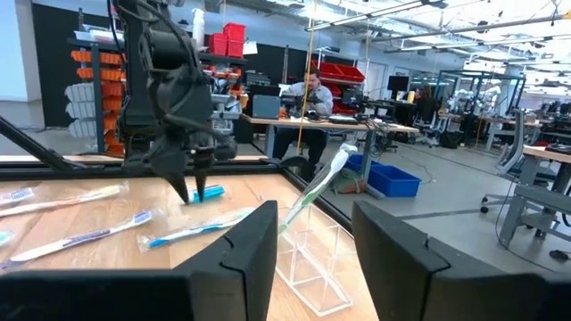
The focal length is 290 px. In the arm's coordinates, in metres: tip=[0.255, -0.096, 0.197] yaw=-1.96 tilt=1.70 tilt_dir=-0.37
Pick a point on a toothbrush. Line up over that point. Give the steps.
Toothbrush: at (16, 261)
Where the gripper would land: below the picture
Gap right in the picture ≈ -0.327 m
Gap up in the picture ≈ 0.215 m
Picture right, in the arm's axes = (cos(yaw), sin(yaw)) = (cos(-1.96), sin(-1.96)) = (-0.379, -0.925)
Picture up, in the arm's axes = (-sin(yaw), cos(yaw)) = (0.925, -0.379)
Move = gap right × picture right + gap up × picture up = -0.327 × (-0.379, -0.925) + 0.215 × (0.925, -0.379) = (0.323, 0.221) m
New position = tip + move = (0.255, -0.096) + (0.323, 0.221) = (0.578, 0.125) m
Distance to move = √(0.323² + 0.221²) = 0.391 m
Lined up before the move (within 0.02 m)? 0.391 ≥ 0.02, so no
